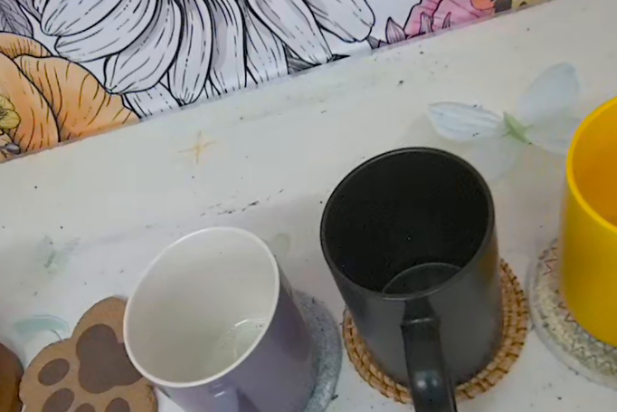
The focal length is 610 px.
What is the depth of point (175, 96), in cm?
57.8
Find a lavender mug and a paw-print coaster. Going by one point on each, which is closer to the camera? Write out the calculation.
Lavender mug: at (217, 379), depth ~ 28.3 cm
Paw-print coaster: at (90, 406), depth ~ 40.7 cm
Comparison: 28.3 < 40.7
Closer: lavender mug
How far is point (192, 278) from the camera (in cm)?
34.8
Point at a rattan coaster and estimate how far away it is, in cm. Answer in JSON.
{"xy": [513, 334], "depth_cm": 33.9}
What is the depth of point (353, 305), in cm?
29.1
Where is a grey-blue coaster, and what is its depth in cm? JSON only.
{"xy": [326, 334], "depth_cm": 37.8}
